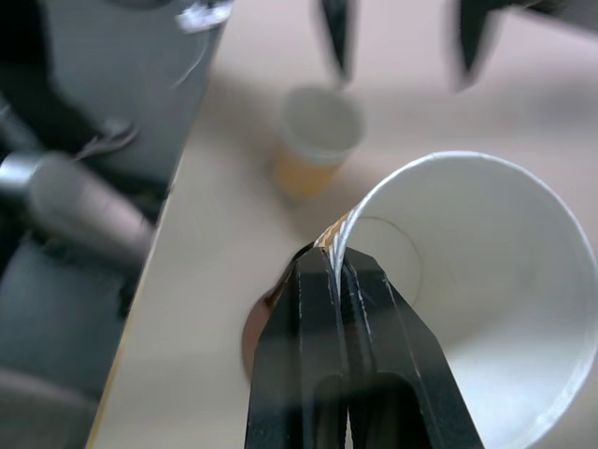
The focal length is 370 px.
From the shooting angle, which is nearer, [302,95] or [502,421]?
[502,421]

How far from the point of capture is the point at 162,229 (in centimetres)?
32.4

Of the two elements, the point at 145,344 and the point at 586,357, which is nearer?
the point at 586,357

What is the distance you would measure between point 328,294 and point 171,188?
30.2 centimetres

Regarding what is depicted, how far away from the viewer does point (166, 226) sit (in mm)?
326

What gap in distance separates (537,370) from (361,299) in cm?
6.2

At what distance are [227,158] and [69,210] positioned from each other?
22.2cm

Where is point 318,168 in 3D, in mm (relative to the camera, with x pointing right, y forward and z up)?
(21, 317, 49)

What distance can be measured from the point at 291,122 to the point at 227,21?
240mm

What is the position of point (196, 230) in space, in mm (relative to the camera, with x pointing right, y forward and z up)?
(-88, 332, -4)

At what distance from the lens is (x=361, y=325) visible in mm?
64

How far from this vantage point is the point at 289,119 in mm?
307

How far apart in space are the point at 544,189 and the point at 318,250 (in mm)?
54

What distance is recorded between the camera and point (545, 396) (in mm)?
89

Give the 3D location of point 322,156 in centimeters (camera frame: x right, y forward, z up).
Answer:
(2.3, 29.8, 5.6)

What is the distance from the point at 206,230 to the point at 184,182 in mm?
53

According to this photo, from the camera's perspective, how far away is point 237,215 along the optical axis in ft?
1.139

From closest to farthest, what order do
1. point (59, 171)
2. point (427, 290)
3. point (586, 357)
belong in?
point (586, 357) → point (427, 290) → point (59, 171)

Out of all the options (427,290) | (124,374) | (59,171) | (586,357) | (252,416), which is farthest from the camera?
(59,171)

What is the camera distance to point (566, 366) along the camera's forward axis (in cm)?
9.0

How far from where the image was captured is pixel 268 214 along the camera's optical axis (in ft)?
1.162

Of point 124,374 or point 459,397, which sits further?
point 124,374

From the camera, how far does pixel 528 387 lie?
0.093 meters
